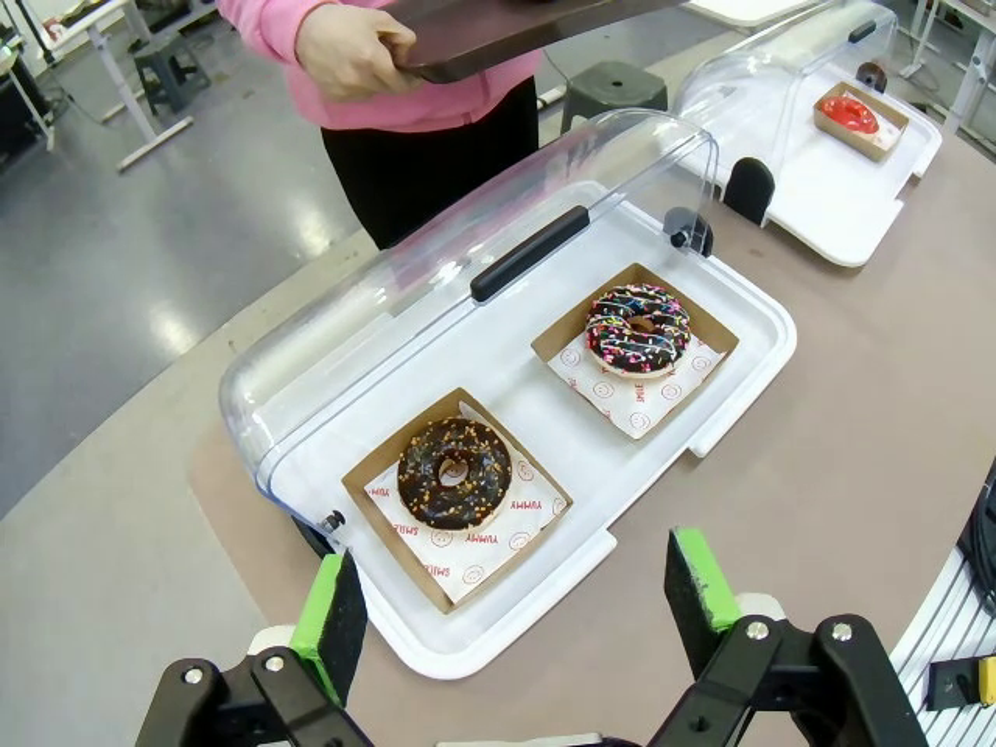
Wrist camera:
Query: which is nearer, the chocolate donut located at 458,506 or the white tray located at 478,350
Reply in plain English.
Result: The chocolate donut is in front.
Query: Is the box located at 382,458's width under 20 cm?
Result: yes
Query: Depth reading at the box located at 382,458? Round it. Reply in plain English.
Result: It's roughly 46 cm from the lens.
